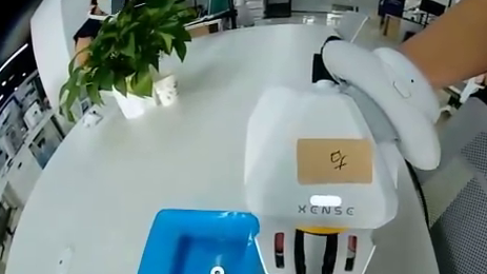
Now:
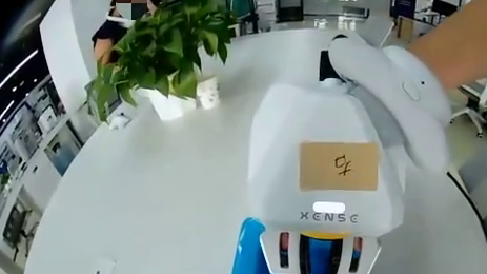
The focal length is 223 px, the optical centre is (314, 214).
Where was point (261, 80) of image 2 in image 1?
[221, 76]
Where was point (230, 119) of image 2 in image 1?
[182, 116]
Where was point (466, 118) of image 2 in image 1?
[448, 116]
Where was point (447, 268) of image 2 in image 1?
[376, 271]
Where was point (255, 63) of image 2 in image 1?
[221, 59]
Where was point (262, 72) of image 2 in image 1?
[225, 68]
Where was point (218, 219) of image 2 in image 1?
[152, 214]
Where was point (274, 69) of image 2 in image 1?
[237, 64]
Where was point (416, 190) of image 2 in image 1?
hidden
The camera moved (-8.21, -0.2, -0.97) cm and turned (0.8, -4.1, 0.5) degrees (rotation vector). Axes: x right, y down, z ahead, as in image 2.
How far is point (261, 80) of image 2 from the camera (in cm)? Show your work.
In image 1: (221, 76)
Lens distortion: too large to triangulate
Depth by eye ≈ 54.5 cm
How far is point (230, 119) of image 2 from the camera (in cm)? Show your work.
In image 1: (182, 116)
Lens distortion: too large to triangulate
Depth by eye ≈ 42.4 cm
